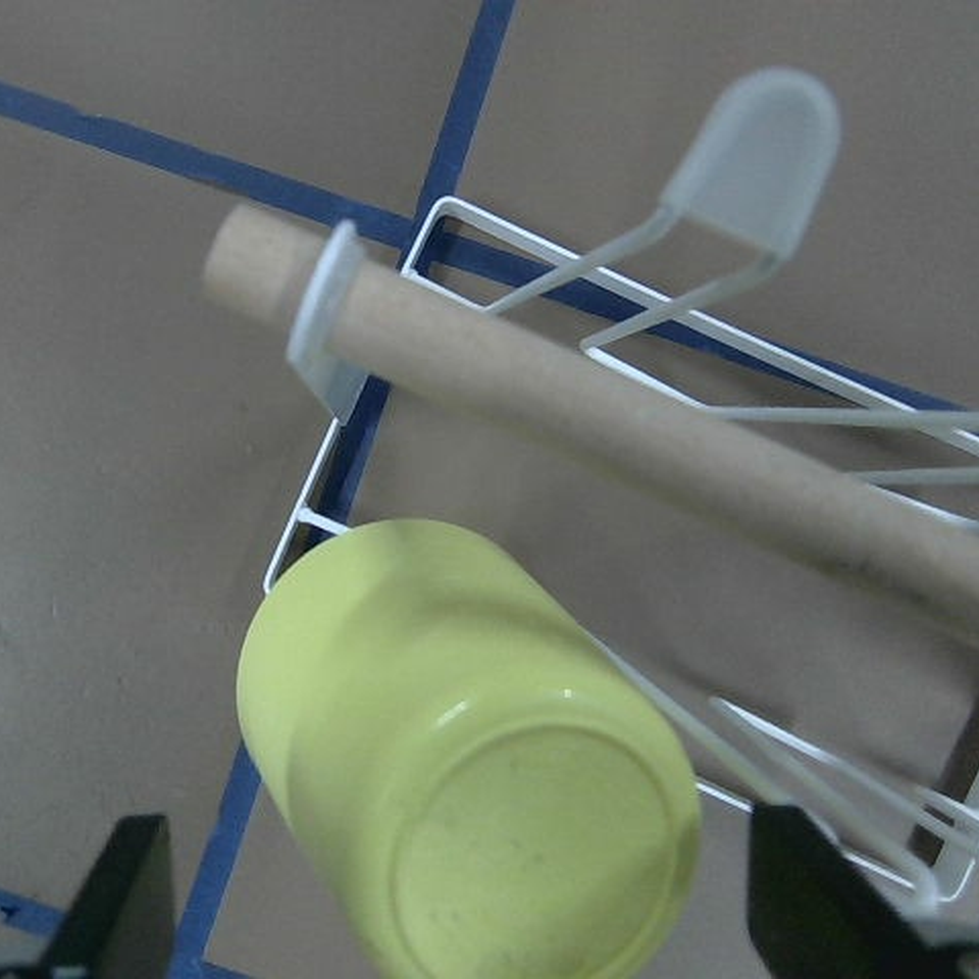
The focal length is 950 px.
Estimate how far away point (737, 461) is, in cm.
12.2
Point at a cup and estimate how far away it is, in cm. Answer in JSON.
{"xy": [490, 800], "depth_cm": 13.6}
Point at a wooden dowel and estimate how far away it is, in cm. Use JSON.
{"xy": [476, 366], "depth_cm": 12.2}
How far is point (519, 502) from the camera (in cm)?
29.5
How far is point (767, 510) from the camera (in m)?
0.122
